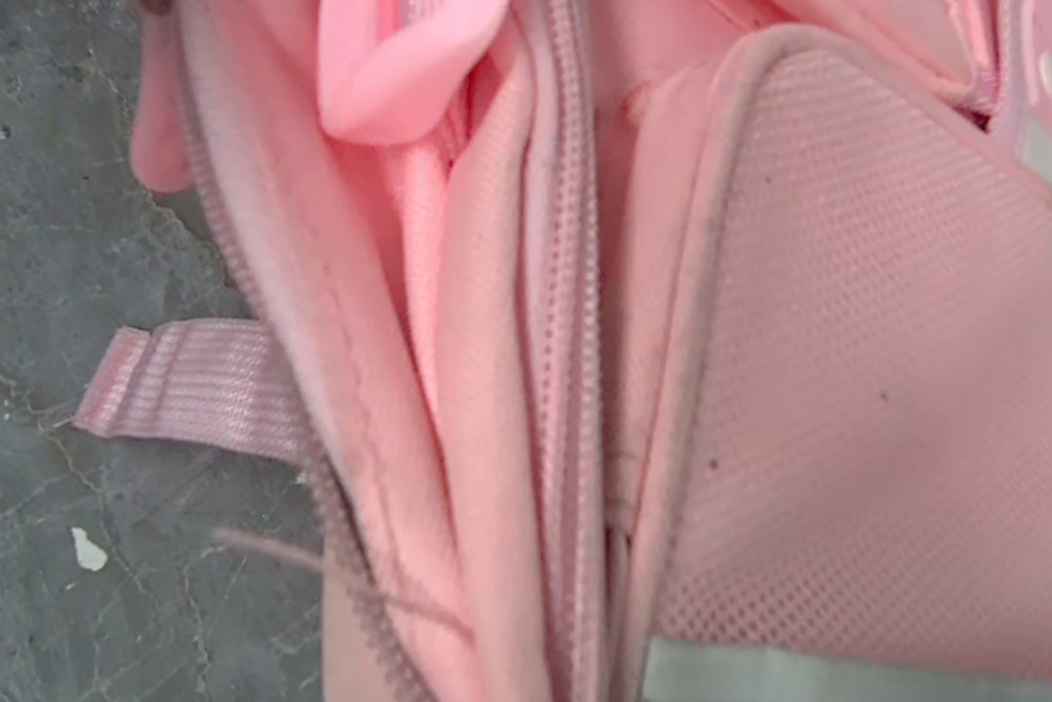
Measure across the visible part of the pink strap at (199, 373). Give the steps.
Real size ≈ 3.1 cm
Edges: (190, 442), (207, 320)
Size in the image = √((207 − 190)² + (442 − 320)²) = 123 px
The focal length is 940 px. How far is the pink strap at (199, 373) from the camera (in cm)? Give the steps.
Depth = focal length × real size ÷ size in the image = 940 × 3.1 ÷ 123 = 23.7 cm
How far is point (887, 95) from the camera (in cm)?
16.4
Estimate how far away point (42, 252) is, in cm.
25.5
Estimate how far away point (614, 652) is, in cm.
9.3
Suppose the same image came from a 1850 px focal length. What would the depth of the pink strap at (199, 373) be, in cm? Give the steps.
Depth = focal length × real size ÷ size in the image = 1850 × 3.1 ÷ 123 = 46.6 cm
